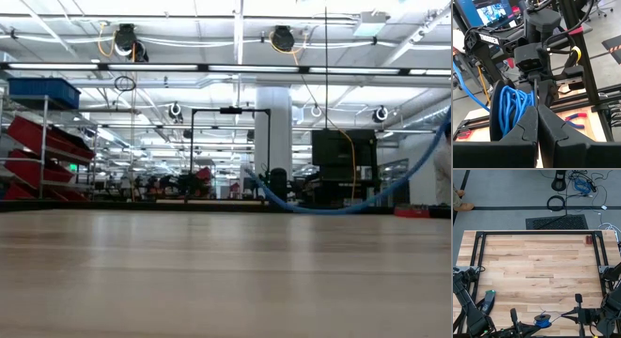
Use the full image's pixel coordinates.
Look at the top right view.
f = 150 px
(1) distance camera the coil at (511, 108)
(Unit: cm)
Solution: 12.8
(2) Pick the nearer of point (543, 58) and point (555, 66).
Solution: point (543, 58)
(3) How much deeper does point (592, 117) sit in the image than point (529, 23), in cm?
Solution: 24.3
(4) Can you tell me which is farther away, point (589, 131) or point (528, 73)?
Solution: point (589, 131)
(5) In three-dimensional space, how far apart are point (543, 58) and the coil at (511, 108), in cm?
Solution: 18.7
